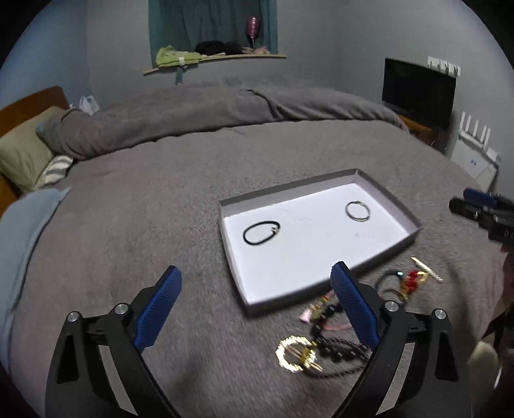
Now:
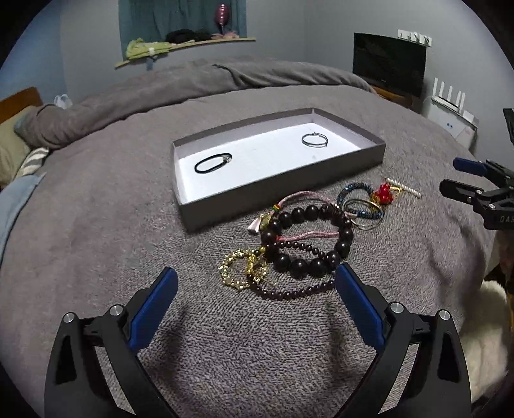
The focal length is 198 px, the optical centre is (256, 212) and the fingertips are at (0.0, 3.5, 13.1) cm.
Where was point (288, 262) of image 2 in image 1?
[331, 352]
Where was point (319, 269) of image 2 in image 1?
[352, 356]
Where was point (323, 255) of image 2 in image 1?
[357, 347]
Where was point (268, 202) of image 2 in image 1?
[317, 293]
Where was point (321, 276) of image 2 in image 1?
[353, 361]
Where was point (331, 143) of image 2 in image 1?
[373, 216]
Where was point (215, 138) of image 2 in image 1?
[261, 198]
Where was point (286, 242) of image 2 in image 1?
[331, 337]
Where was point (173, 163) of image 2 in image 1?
[222, 229]
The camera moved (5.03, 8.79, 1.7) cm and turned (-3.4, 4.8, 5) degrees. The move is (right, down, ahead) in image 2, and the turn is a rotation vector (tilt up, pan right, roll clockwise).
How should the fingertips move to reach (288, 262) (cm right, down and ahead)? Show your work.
In image 1: (331, 352)
Lens distortion: too large to triangulate
Estimated depth ≈ 15.3 cm
Right of the camera ≈ 2.6 cm
Down from the camera ≈ 4.0 cm
Offset = (right, down, depth) - fingertips = (2.6, 4.0, 15.3) - (0.0, 3.5, 13.1) = (2.6, 0.5, 2.2) cm
Is that point where the fingertips would close? no
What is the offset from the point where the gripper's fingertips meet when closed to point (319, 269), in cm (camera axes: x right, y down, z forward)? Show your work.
In image 1: (352, 356)
Lens distortion: too large to triangulate
Estimated depth ≈ 14.5 cm
Right of the camera ≈ 4.9 cm
Down from the camera ≈ 4.5 cm
Offset = (right, down, depth) - fingertips = (4.9, 4.5, 14.5) - (0.0, 3.5, 13.1) = (4.9, 1.0, 1.4) cm
Is that point where the fingertips would close? maybe
